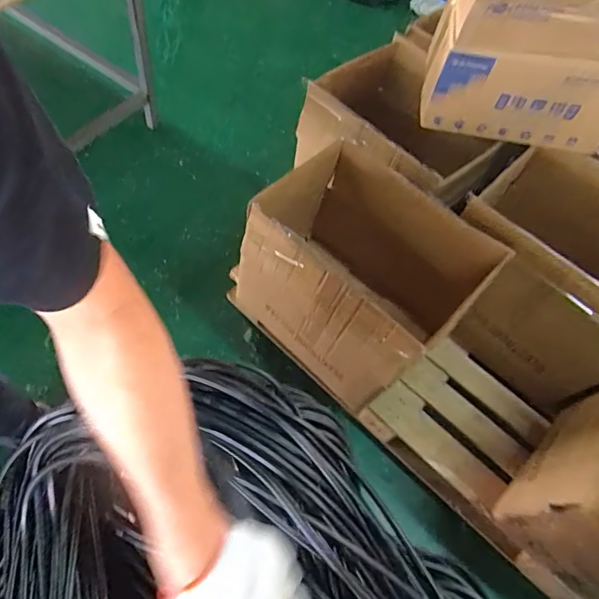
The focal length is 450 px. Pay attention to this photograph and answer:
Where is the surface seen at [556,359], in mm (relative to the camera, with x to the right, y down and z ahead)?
(593, 147, 1198)

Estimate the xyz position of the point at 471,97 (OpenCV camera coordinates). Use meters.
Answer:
(0.373, -0.454, 1.124)

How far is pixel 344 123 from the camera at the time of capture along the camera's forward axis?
1227 mm

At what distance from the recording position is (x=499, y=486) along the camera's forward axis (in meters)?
1.179

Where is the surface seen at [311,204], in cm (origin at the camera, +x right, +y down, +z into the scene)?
(2.0, -25.6, 127.0)

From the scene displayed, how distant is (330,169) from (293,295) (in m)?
0.358

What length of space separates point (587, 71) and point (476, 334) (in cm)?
61.8

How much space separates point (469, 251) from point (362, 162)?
0.325 metres

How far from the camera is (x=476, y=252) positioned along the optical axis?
1115mm

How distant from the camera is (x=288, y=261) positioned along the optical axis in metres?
1.003

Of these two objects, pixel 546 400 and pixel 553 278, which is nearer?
pixel 553 278

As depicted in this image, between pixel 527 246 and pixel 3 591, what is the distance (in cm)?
114.1

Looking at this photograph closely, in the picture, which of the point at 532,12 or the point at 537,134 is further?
the point at 537,134

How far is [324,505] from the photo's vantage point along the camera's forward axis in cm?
61.3

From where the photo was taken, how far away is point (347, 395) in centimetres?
117.8

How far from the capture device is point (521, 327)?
1213mm

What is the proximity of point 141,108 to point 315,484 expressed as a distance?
1611 mm

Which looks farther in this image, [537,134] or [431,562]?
[537,134]

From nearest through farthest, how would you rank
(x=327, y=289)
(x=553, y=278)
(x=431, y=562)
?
(x=431, y=562), (x=327, y=289), (x=553, y=278)

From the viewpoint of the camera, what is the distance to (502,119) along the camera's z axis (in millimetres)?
1150

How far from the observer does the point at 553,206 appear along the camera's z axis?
1.370 m

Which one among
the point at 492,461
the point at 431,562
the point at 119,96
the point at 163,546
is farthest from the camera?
the point at 119,96

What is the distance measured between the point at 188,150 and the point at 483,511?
4.881 ft
